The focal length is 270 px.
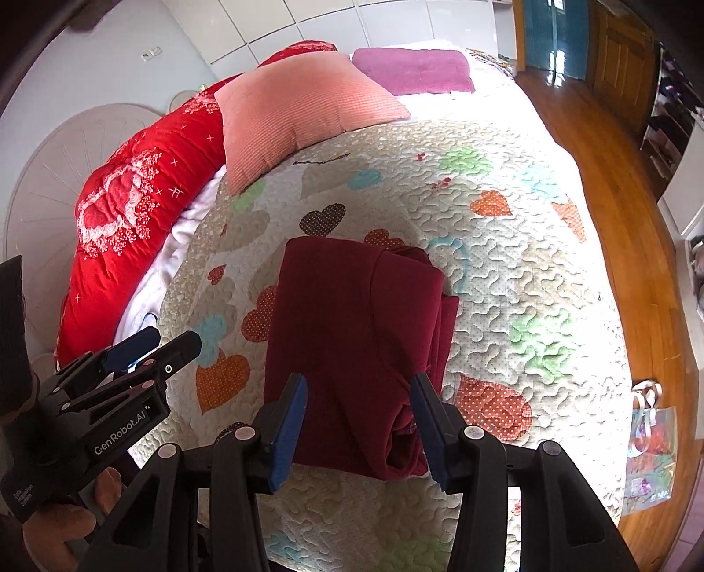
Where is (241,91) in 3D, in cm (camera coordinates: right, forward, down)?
(-23.7, 42.2, -47.2)

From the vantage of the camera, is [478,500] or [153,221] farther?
[153,221]

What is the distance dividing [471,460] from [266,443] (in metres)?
0.062

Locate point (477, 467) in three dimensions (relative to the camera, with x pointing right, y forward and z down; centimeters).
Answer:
(3.3, 5.6, 4.2)

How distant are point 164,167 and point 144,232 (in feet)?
0.523

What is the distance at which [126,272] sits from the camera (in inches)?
18.31

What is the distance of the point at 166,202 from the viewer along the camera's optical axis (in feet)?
1.619

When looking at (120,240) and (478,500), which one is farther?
(120,240)

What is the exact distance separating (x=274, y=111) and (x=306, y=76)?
0.361 feet

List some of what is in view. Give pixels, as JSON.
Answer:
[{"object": "folded dark-red fabric garment", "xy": [356, 334]}, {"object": "heart-patterned quilted bed cover", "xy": [505, 246]}]

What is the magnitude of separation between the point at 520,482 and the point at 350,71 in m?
0.644

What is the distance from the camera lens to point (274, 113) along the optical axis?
15.97 inches

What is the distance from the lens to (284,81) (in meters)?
0.404

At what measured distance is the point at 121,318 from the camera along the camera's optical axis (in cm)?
48.7

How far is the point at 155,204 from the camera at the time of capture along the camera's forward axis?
0.474 meters

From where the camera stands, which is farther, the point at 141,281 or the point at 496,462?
the point at 141,281

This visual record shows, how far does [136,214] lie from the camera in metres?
0.452

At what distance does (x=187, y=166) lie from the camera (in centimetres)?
50.2
